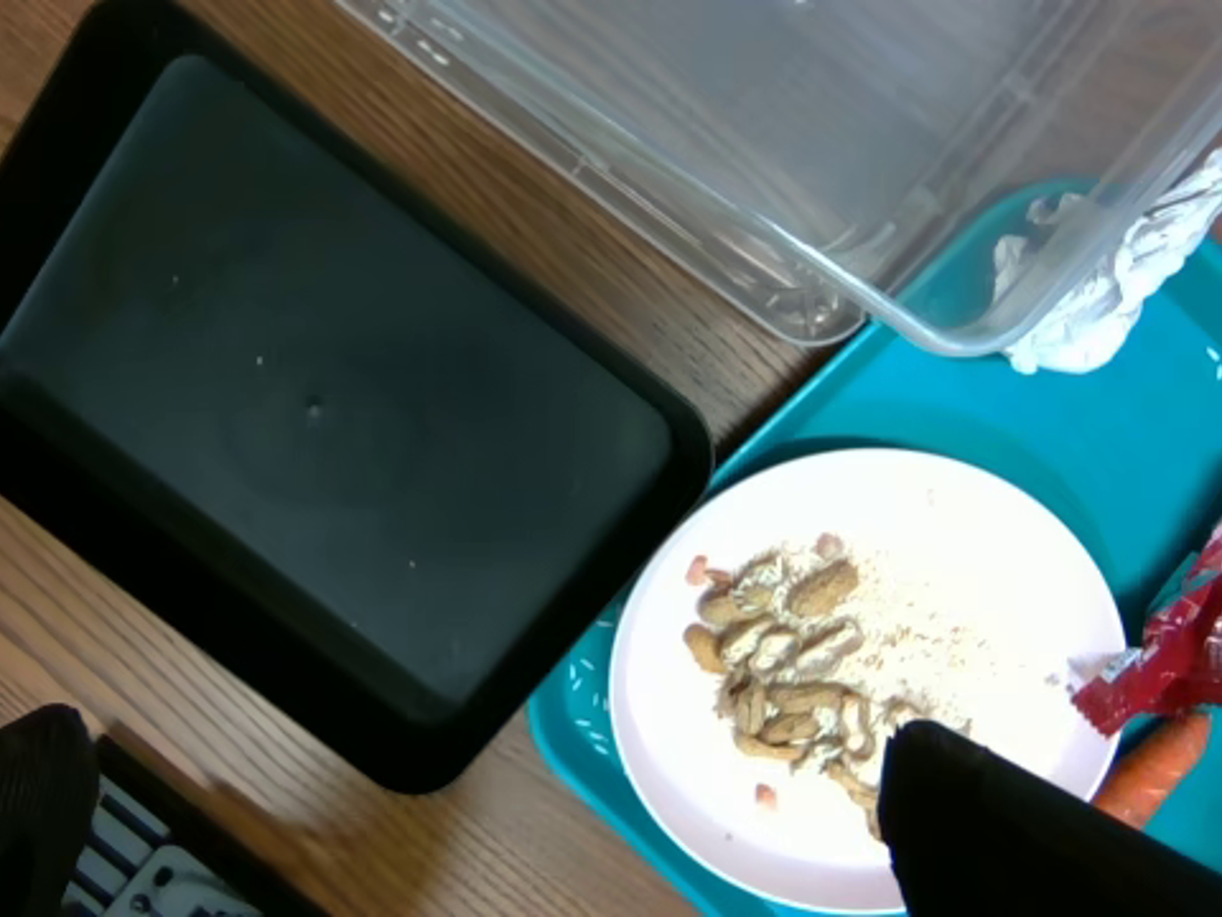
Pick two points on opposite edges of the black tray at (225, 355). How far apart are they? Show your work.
True span ≈ 19.3 cm
Edge pixels: (130, 591), (428, 210)
Span in pixels = √((428 − 130)² + (591 − 210)²) = 484 px
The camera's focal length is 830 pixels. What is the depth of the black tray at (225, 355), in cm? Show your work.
Distance = focal length × true span ÷ span in pixels = 830 × 19.3 ÷ 484 = 33.1 cm
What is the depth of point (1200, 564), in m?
0.30
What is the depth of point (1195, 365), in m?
0.30
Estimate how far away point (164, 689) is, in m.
0.36
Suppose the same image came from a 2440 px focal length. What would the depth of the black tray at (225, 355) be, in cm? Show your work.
Distance = focal length × true span ÷ span in pixels = 2440 × 19.3 ÷ 484 = 97.3 cm
